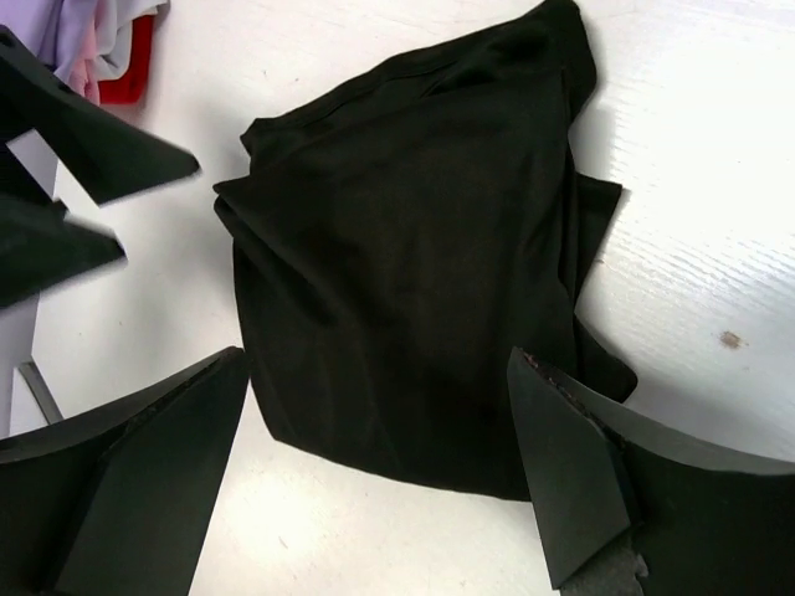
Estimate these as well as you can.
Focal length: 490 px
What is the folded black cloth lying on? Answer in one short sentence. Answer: The black cloth is lying on a flat white surface.
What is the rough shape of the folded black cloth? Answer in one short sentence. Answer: It is roughly rectangular, with uneven edges.
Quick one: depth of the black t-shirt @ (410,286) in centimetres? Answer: That's 23.3 cm.
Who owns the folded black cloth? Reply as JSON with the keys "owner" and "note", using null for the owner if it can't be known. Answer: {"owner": null, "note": "The photo does not show who owns the black cloth."}
